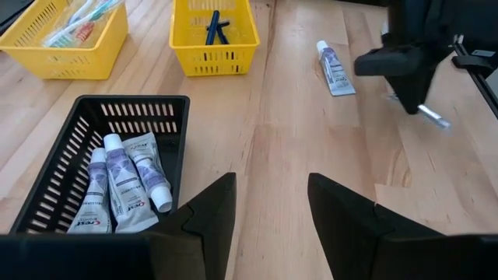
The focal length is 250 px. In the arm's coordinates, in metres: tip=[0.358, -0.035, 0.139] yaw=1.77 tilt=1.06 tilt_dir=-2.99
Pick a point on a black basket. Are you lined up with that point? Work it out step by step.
Black basket: pixel (128, 116)
Spot straight below the gripper: (250, 270)
Offset right in the picture ≈ -0.135 m
Offset up in the picture ≈ 0.140 m
Picture right, in the arm's axes = (cos(yaw), sin(yaw)) = (cos(1.77), sin(1.77)) = (-0.198, 0.980)
Picture up, in the arm's axes = (-sin(yaw), cos(yaw)) = (-0.980, -0.198)
Move = offset right * picture right + offset up * picture up = -0.135 * (-0.198, 0.980) + 0.140 * (-0.980, -0.198) = (-0.110, -0.160) m
Goal = tip + move = (0.358, -0.035) + (-0.110, -0.160) = (0.248, -0.195) m
Distance to move = sqrt((-0.110)^2 + (-0.160)^2) = 0.194 m
Lined up (within 0.02 m)? 0.194 >= 0.02, so no
